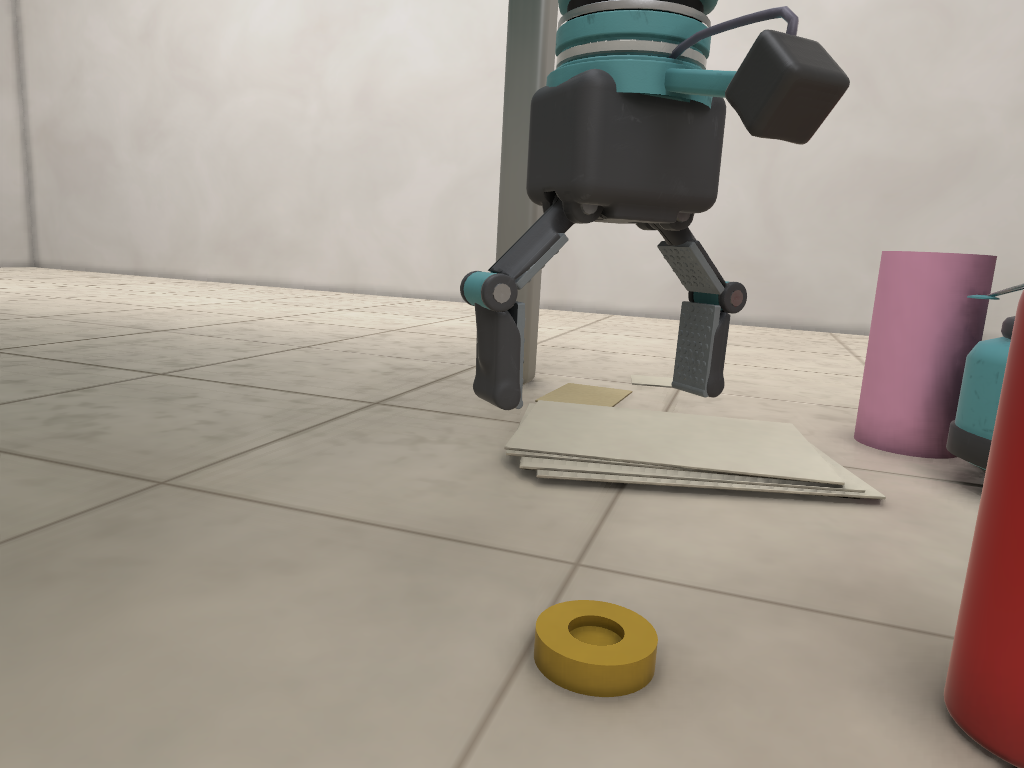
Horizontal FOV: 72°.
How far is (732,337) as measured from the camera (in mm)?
1875

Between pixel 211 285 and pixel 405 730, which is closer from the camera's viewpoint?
pixel 405 730

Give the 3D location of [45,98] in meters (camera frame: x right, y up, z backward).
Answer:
(-2.017, 1.235, -3.019)

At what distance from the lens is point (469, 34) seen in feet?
7.81

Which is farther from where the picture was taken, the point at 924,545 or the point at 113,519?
the point at 924,545

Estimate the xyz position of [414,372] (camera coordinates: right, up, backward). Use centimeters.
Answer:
(-15.4, 1.8, -110.2)

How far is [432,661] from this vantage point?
0.34 meters

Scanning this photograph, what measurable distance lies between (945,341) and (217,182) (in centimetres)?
274.8

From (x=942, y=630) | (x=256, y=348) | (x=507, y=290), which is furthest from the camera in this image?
(x=256, y=348)

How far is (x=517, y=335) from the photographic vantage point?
281 millimetres

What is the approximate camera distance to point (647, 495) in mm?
593

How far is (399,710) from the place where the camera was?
0.30m

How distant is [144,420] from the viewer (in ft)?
2.42

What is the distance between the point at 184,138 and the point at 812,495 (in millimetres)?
2929

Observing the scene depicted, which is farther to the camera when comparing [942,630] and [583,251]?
[583,251]

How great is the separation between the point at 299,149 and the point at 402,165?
442 mm

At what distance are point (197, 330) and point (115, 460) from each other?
90.2cm

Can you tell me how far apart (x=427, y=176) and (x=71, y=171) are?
1.71 meters

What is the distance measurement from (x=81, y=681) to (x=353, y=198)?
2490 millimetres

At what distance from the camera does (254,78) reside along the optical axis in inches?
105.32

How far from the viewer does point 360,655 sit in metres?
0.34

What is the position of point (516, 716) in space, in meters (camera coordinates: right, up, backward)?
(0.002, -0.144, -0.303)

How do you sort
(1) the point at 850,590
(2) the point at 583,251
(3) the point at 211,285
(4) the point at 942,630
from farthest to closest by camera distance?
(3) the point at 211,285, (2) the point at 583,251, (1) the point at 850,590, (4) the point at 942,630
